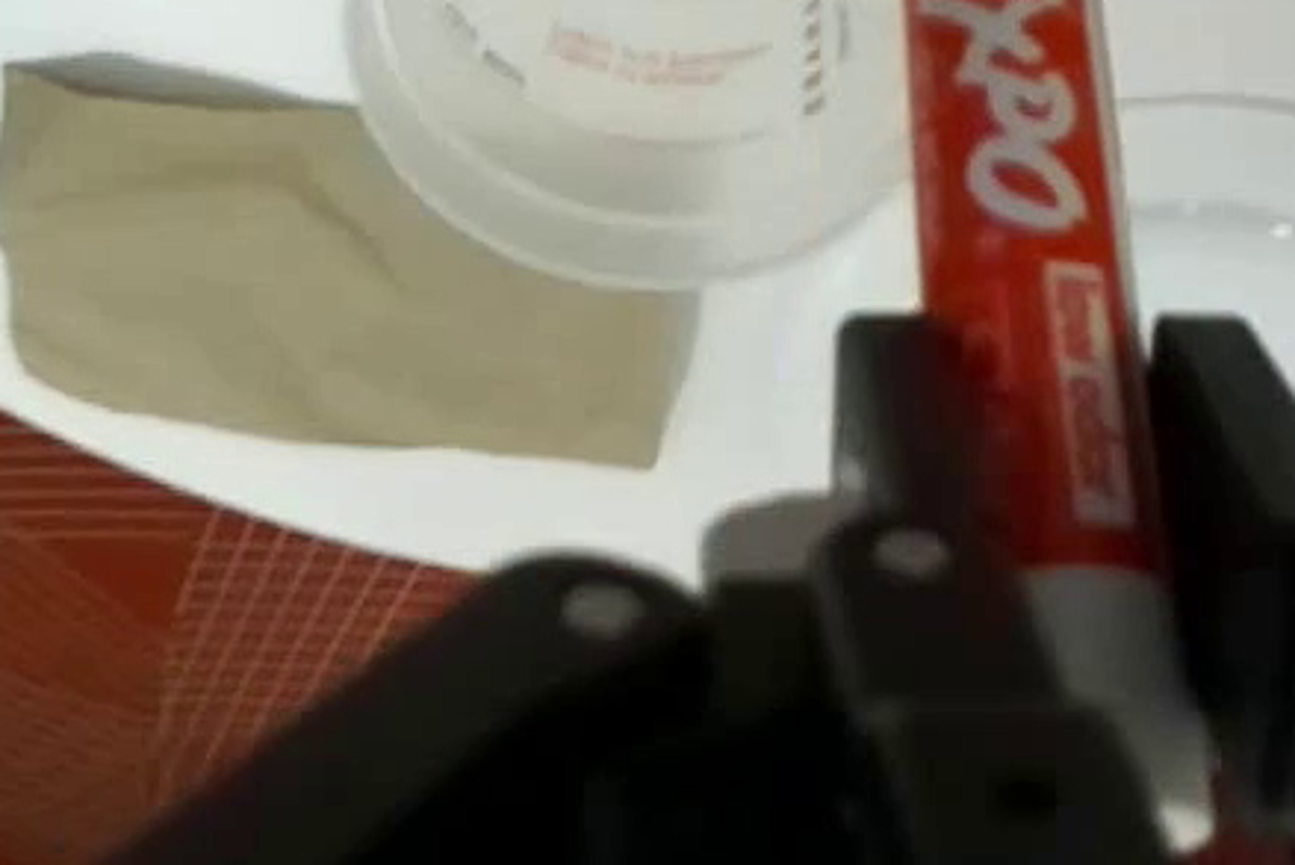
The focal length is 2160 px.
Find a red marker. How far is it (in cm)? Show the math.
Position in the image: (1019, 219)
Edges: (920, 228), (1119, 203)
Span in the image = sqrt((1119 - 920)**2 + (228 - 203)**2) = 201 px
Physical span ~ 1.6 cm
Distance from the camera = focal length * physical span / span in the image = 2160 * 1.6 / 201 = 17.2 cm
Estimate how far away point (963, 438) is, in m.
0.15
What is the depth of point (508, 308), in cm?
52.2
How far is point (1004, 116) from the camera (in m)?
0.17
